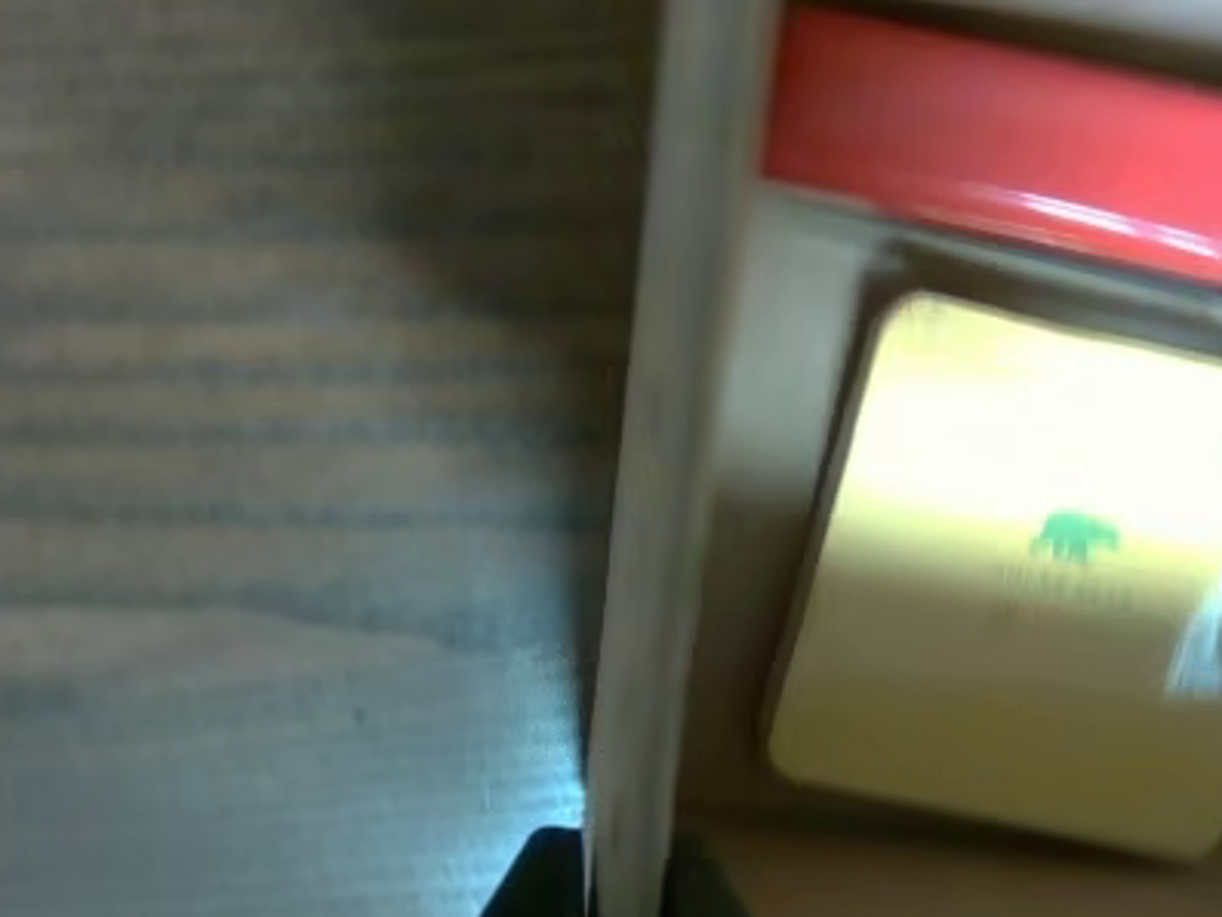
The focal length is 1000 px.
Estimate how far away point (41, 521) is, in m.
0.17
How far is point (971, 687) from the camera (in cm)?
17.2
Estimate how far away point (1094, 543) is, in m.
0.17
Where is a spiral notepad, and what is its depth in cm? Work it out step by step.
Location: (1078, 527)
Endpoints: (1010, 823), (1116, 335)
Size in the image = √((1116 − 1010)² + (823 − 335)²) = 499 px
Actual size ≈ 8.6 cm
Distance from the camera = focal length × actual size / size in the image = 1000 × 8.6 / 499 = 17.2 cm
